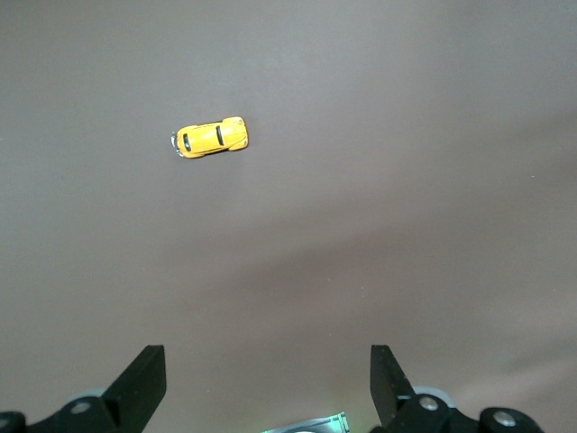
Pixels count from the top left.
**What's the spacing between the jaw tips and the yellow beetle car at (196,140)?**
About 41.5 cm.

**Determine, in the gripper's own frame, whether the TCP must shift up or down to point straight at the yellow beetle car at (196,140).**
Up.

